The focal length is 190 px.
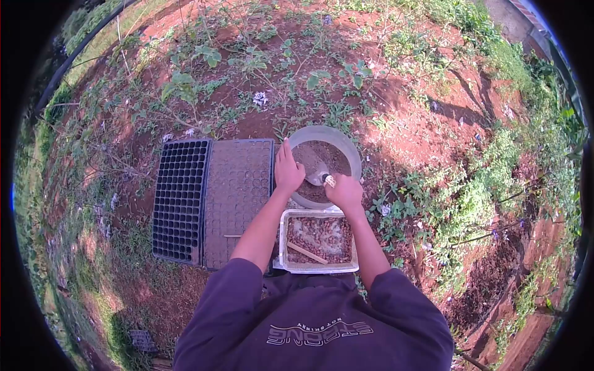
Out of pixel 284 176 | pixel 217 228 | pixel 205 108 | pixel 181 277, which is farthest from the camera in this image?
pixel 205 108

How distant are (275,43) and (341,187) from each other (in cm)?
244.8

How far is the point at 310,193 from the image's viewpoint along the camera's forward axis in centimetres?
63.8

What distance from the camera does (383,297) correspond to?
0.949ft

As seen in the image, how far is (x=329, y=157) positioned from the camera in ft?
2.217

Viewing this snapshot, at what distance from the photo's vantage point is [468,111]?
190.0 centimetres

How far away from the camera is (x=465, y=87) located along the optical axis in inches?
79.33

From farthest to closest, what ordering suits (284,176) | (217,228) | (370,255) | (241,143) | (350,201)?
(241,143) > (217,228) > (284,176) > (350,201) > (370,255)

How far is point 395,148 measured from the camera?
1.618m

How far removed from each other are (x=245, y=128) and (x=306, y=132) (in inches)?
44.65

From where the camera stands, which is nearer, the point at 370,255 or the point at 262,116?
the point at 370,255

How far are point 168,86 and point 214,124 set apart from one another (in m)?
1.317

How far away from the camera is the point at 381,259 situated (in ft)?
1.310

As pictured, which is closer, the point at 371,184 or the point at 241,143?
the point at 241,143

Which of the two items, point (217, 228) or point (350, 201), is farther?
point (217, 228)

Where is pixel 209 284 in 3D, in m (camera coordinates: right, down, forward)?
(-0.154, 0.157, 0.249)

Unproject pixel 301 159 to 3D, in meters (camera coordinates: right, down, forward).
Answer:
(-0.009, -0.092, 0.632)

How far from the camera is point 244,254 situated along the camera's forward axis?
1.056ft

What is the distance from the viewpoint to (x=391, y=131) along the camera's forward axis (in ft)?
5.481

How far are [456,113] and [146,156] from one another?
13.229ft

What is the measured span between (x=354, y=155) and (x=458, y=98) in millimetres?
2856

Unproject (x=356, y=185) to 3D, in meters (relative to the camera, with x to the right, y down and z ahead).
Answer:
(0.132, -0.004, 0.470)

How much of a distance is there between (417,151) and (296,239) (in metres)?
1.614
